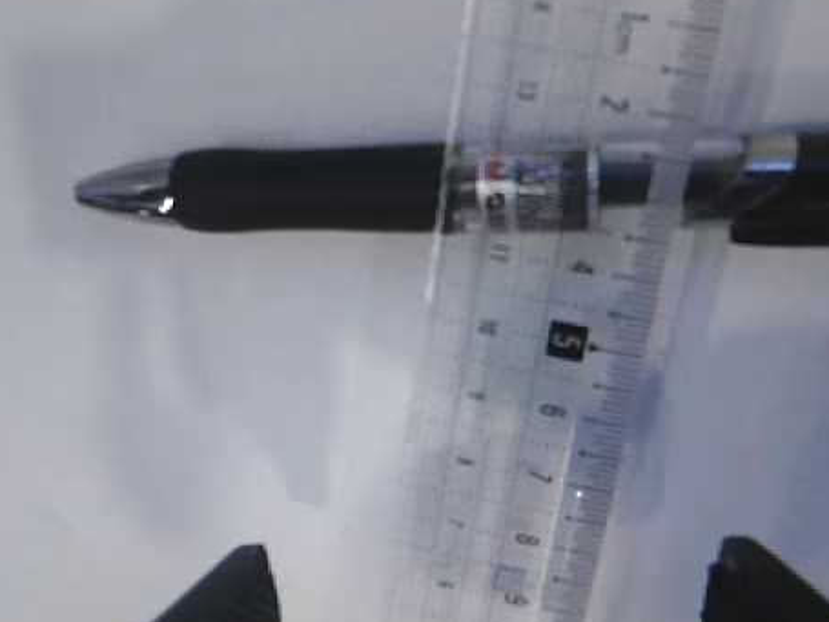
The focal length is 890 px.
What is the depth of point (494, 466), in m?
0.132
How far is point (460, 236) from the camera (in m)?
0.121
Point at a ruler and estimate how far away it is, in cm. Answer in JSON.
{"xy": [545, 321], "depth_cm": 12.3}
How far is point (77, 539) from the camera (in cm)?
15.3
